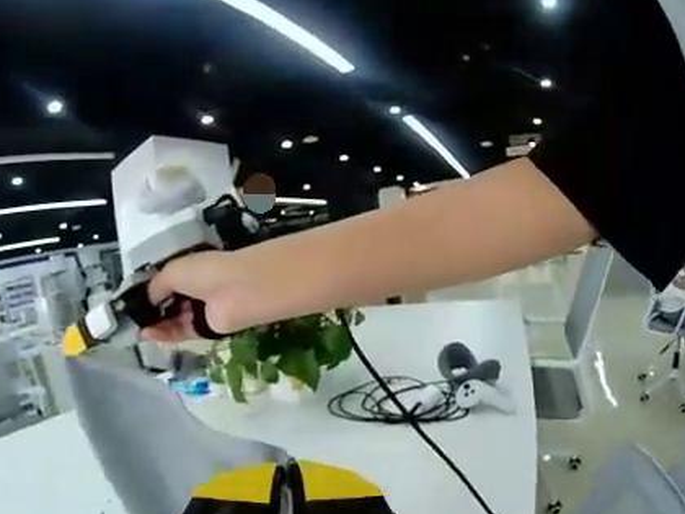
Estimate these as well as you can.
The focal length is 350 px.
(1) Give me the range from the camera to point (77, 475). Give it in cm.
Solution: 42.7 centimetres
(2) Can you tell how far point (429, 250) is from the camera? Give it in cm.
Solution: 18.2 centimetres
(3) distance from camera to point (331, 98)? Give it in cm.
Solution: 379.8 centimetres
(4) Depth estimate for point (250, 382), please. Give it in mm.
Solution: 836 millimetres
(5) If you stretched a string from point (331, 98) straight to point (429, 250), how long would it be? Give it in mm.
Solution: 4076 millimetres
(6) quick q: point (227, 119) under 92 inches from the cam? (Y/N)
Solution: N
